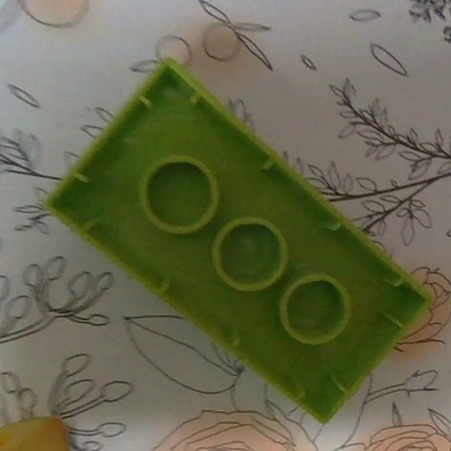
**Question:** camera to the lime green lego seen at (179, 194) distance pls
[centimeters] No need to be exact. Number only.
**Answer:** 8

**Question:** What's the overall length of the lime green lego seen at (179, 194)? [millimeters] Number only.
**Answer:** 64

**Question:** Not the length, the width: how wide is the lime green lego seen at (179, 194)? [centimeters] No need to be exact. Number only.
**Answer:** 3

